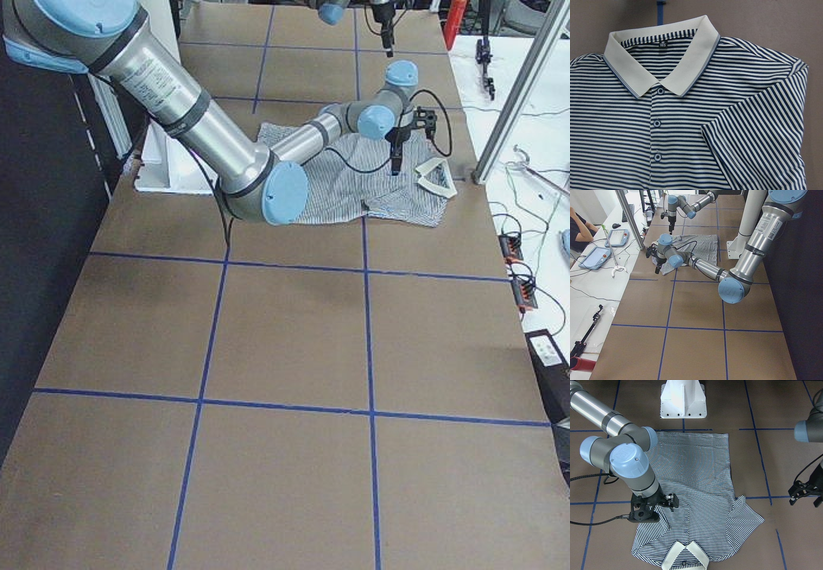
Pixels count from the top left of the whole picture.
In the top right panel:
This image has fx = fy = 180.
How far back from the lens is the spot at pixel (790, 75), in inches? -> 9.9 in.
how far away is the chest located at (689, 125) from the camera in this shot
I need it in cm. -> 27.0 cm.
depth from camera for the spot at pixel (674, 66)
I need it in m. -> 0.290 m.
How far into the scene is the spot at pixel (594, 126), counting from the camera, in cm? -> 28.8 cm.
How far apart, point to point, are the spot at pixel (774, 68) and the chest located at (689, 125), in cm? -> 14.7 cm.
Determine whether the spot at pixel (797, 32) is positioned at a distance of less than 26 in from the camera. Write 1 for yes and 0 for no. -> 1
